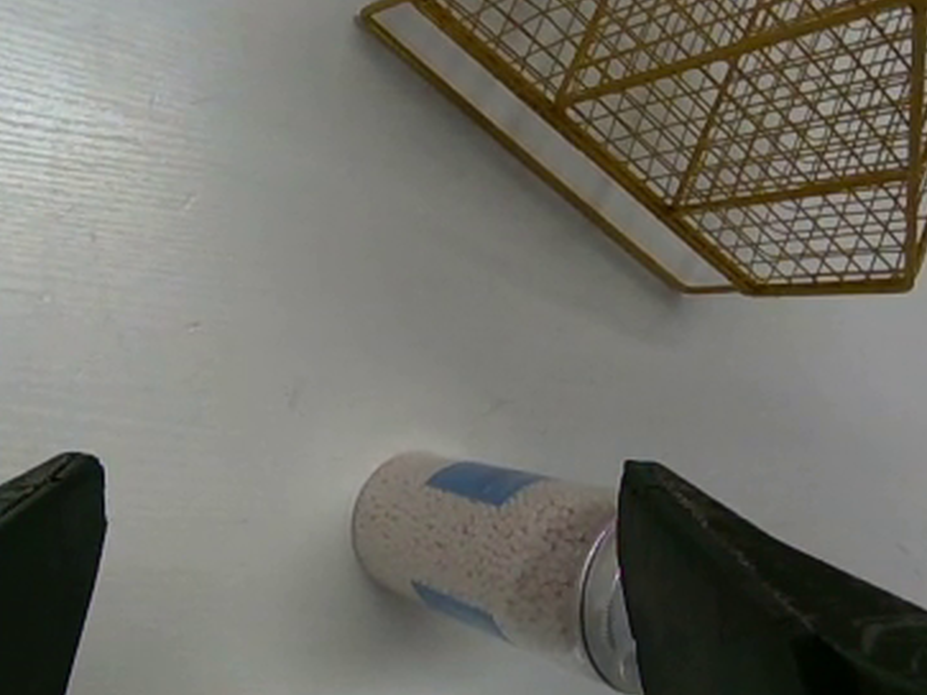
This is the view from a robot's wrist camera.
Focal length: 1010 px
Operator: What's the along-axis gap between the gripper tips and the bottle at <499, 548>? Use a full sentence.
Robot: Projected onto the approach axis, the distance from the fingertips to the bottle at <499, 548> comes to 0.079 metres.
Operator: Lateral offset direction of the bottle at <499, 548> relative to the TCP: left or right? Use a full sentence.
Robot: In the photo, the bottle at <499, 548> is found to the right of the gripper.
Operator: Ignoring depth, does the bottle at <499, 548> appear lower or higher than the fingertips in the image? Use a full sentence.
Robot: In the image, the bottle at <499, 548> appears lower than the fingertips.
